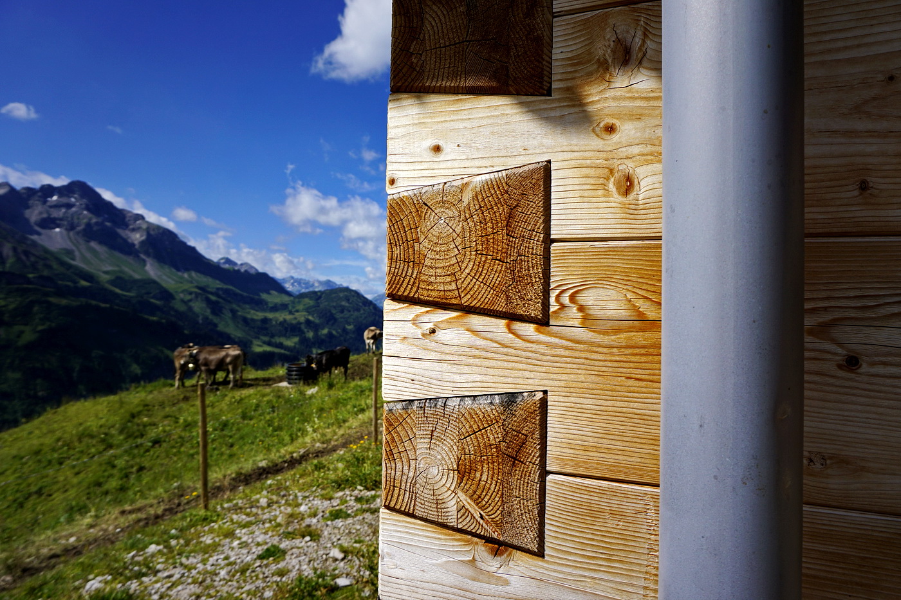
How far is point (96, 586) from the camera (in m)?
4.703
